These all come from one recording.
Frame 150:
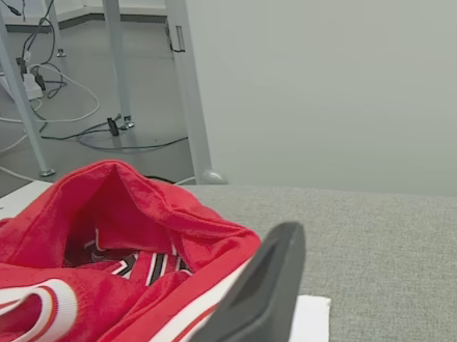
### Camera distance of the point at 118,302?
12.4 in.

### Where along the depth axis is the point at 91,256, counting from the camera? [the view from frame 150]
14.5 in.

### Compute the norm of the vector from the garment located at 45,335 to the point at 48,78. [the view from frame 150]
84.8 in.

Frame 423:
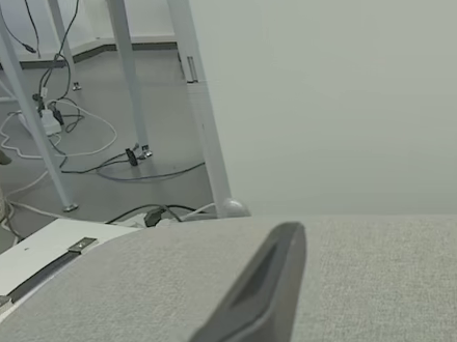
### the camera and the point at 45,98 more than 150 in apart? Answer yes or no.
No.

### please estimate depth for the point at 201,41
27.7 in.

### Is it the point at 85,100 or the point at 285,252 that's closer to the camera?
The point at 285,252.

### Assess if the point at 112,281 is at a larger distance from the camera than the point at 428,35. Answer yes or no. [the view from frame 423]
No.

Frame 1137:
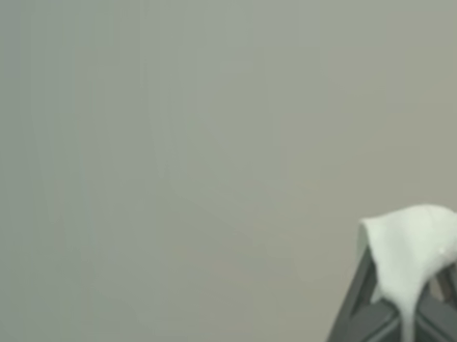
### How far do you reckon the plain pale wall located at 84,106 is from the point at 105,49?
1.3 in.

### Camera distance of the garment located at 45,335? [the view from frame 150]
11.5 in.

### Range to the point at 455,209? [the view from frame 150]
16.4 in.

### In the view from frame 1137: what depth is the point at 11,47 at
12.0 in.

